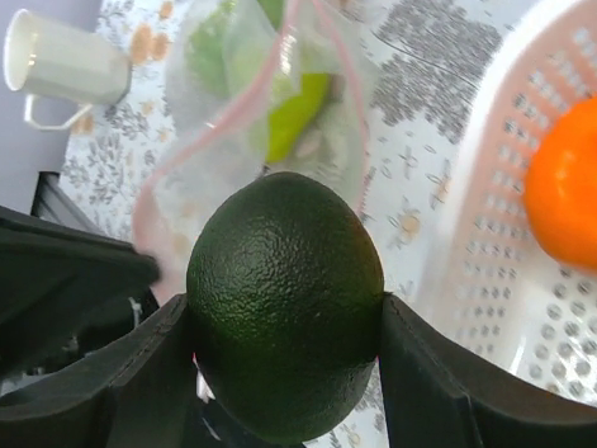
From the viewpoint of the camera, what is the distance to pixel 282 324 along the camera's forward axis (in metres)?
0.119

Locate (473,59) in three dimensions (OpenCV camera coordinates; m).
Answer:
(0.110, -0.103, 0.315)

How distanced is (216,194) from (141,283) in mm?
54

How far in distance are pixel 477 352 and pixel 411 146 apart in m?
0.142

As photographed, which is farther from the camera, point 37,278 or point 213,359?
point 37,278

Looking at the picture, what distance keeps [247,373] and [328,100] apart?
29.9 cm

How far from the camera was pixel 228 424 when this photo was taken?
449 mm

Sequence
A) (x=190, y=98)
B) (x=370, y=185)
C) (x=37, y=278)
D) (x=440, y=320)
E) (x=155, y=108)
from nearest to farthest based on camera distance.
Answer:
(x=37, y=278) → (x=440, y=320) → (x=370, y=185) → (x=190, y=98) → (x=155, y=108)

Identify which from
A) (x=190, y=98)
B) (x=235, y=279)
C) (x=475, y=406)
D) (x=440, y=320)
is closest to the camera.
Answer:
(x=475, y=406)

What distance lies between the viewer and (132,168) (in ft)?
1.879

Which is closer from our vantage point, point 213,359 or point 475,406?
point 475,406

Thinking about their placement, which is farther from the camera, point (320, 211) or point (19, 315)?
point (19, 315)

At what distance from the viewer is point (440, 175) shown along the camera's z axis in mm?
326

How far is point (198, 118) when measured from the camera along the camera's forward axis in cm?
49.0

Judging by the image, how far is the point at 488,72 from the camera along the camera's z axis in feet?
0.720

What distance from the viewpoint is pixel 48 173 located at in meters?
0.729

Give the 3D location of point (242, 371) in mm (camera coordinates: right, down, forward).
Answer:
(-14, 37, 122)

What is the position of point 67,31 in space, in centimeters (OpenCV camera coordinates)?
(-24.2, -20.2, 52.3)

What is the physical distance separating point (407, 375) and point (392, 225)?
9.81 inches

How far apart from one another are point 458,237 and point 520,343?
97 mm

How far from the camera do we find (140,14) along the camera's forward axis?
0.577 metres

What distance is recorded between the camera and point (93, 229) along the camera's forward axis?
629 mm

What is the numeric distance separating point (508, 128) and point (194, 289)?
17.1 centimetres
